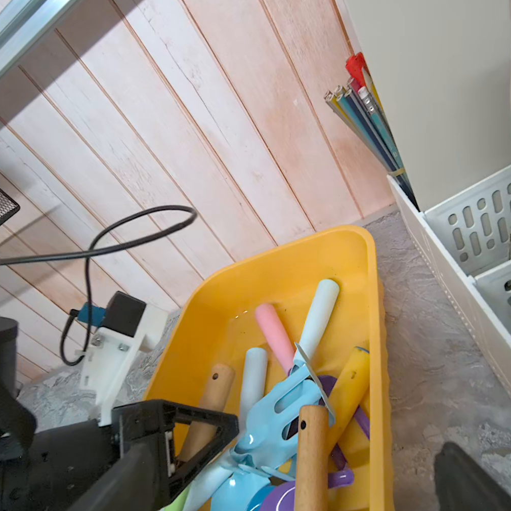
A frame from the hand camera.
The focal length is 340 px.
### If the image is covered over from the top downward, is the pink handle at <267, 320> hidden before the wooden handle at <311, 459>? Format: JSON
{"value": "yes"}

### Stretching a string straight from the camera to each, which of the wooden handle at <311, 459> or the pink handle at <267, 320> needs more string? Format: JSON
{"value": "the pink handle"}

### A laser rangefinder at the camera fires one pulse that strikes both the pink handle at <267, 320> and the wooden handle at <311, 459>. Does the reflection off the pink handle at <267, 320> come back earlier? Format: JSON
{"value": "no"}

